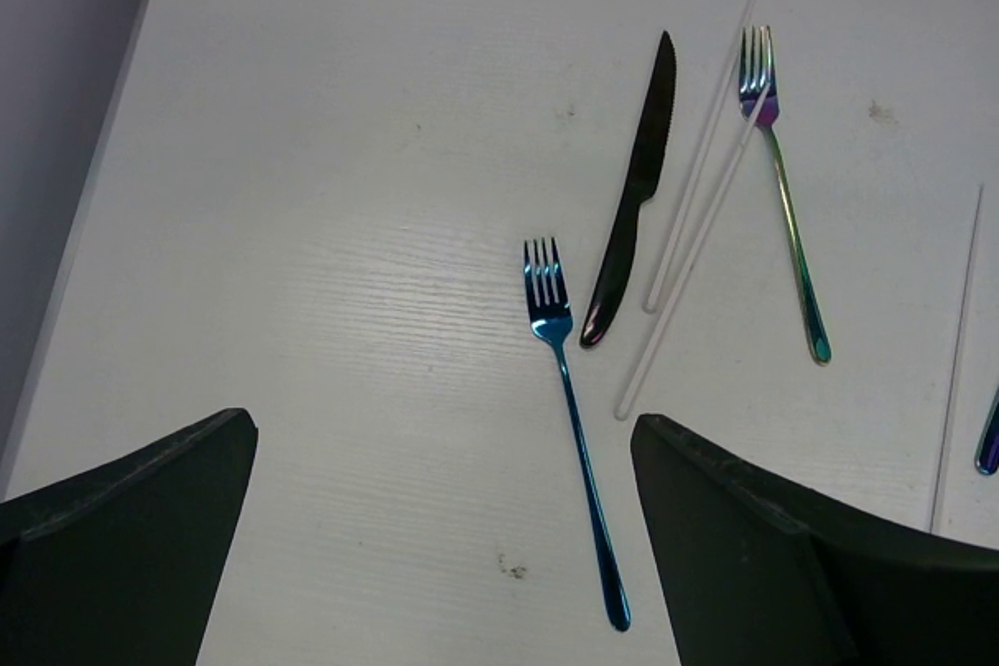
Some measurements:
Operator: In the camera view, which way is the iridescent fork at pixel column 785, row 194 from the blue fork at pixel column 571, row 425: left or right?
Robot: right
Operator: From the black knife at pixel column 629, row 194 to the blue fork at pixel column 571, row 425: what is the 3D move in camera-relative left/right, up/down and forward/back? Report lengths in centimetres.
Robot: left: 3.9cm, down: 13.4cm, back: 2.7cm
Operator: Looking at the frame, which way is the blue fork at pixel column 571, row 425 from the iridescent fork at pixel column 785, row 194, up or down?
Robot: down
